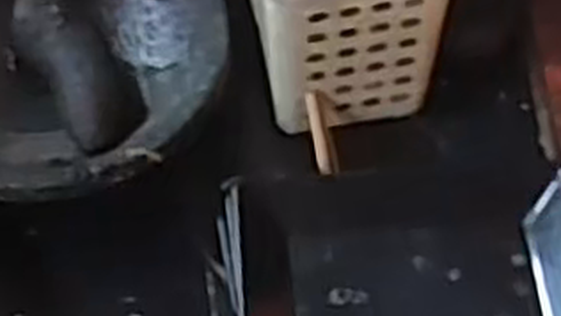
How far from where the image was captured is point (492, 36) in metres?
0.76

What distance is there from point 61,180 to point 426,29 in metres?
0.23

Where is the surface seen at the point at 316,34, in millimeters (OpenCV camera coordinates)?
(21, -70, 657)

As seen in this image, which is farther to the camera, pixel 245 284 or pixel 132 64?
pixel 132 64

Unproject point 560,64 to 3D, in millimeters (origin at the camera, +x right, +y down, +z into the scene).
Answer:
(177, -59, 728)

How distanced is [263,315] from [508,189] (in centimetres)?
21.8

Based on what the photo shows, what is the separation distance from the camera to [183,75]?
0.70 meters

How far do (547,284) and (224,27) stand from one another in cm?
24.9

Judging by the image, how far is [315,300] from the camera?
0.64m

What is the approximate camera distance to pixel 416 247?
0.66 meters

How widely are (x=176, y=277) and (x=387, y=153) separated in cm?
19.5

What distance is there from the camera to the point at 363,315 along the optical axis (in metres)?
0.63

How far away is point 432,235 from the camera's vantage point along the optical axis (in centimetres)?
66.7

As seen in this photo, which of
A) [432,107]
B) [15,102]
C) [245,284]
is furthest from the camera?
[432,107]

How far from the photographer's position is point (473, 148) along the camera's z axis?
772 mm

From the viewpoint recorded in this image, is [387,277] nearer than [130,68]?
Yes

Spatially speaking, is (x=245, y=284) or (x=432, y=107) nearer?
(x=245, y=284)

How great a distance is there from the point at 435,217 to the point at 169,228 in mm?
195

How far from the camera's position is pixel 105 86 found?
683mm

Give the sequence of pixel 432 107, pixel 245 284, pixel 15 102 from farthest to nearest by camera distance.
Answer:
1. pixel 432 107
2. pixel 15 102
3. pixel 245 284

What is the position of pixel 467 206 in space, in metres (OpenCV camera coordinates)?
(0.126, 0.033, 0.773)

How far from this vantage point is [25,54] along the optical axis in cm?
70.6

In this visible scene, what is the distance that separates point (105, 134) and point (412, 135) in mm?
225
